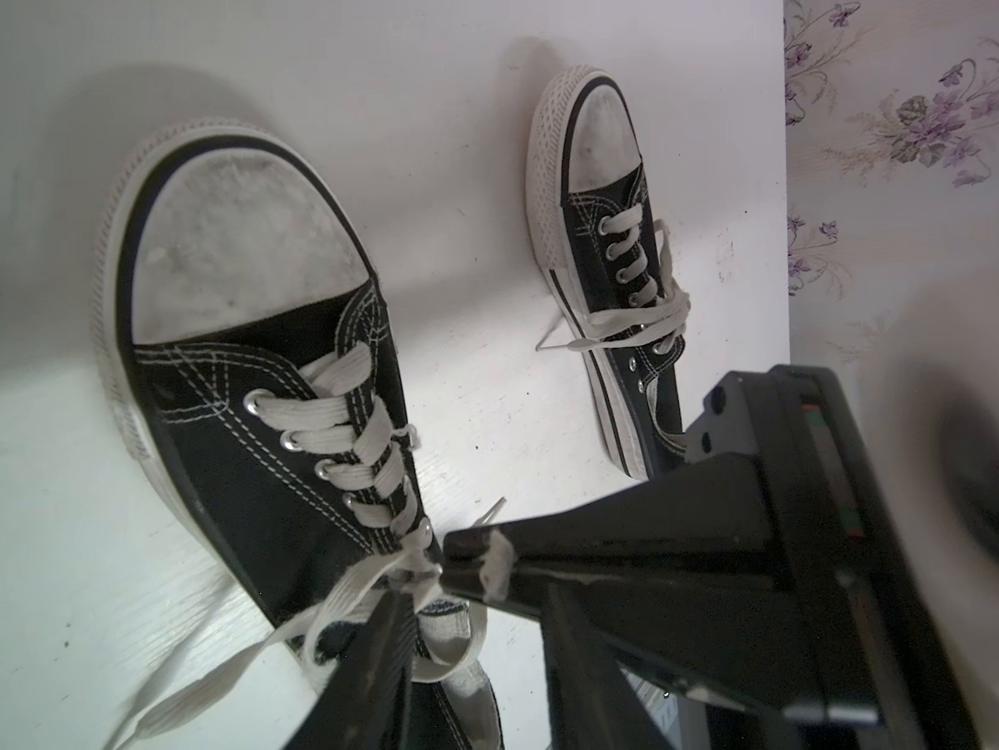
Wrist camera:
shift to point the gripper at the shoe located at (603, 261) ... Right 69 millimetres, up 31 millimetres.
the shoe located at (603, 261) forward distance from tips along the tool axis ... 177 millimetres.
